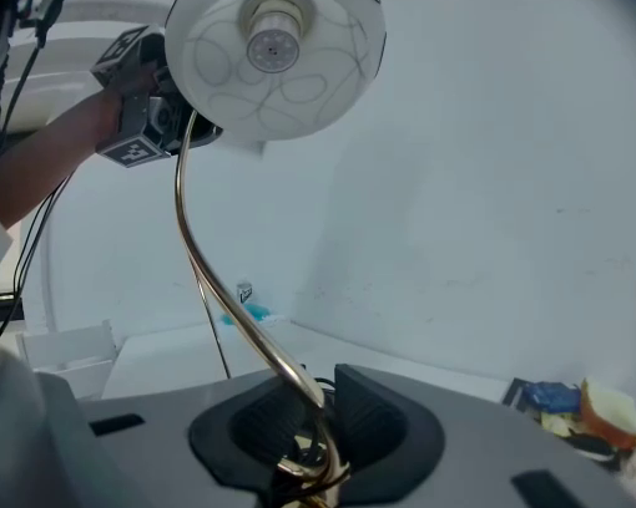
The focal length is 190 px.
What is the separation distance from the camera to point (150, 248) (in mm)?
580

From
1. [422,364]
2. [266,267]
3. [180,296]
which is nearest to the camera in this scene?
[422,364]

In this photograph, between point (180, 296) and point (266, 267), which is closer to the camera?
point (180, 296)

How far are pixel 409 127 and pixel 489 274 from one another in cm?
35.5

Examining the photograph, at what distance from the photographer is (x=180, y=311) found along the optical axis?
0.635 metres

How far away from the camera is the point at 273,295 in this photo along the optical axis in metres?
0.793

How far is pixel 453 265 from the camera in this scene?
1.047 ft

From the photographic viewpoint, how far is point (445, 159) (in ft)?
1.062

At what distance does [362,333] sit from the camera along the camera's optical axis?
18.68 inches

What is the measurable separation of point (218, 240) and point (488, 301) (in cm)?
91.3

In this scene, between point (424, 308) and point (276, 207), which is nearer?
point (424, 308)

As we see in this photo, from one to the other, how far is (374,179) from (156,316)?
0.882 metres

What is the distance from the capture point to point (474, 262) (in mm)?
290

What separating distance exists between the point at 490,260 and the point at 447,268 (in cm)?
8.3

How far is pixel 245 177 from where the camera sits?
2.864 feet

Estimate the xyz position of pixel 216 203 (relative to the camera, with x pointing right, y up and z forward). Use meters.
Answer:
(-0.448, 0.232, 0.775)

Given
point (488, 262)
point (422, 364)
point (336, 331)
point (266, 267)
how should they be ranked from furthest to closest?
point (266, 267) → point (336, 331) → point (422, 364) → point (488, 262)

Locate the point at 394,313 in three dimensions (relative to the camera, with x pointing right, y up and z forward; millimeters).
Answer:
(181, -137, 410)

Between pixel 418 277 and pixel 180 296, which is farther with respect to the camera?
pixel 180 296

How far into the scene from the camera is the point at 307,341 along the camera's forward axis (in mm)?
534

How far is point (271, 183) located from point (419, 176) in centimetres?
64.4

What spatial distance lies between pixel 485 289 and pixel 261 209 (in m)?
0.890

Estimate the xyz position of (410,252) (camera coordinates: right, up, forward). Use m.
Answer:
(0.201, 0.007, 0.386)
